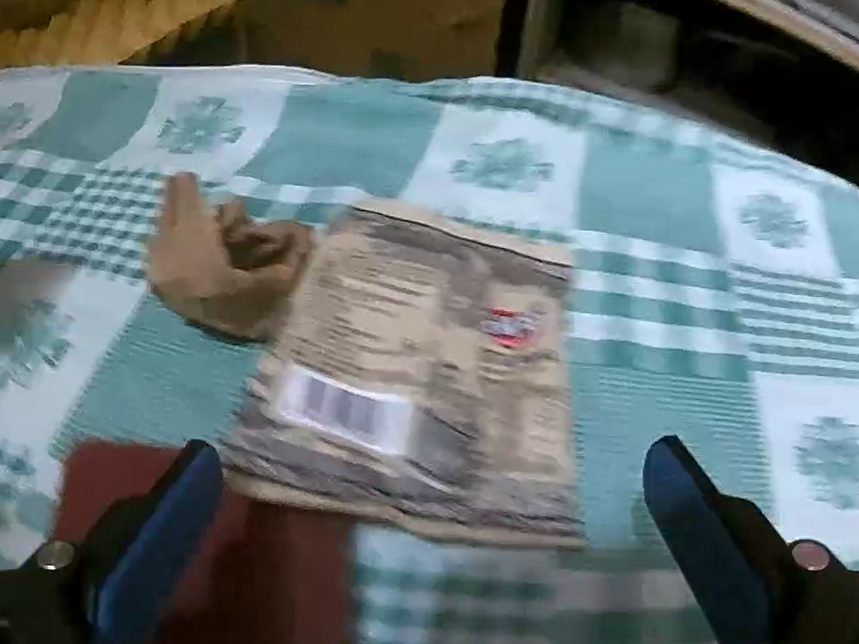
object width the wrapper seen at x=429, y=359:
8.8cm.
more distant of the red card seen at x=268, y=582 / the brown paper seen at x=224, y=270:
The brown paper.
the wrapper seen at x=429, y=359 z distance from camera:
15.6cm.
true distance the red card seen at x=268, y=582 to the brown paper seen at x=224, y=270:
8.9cm.
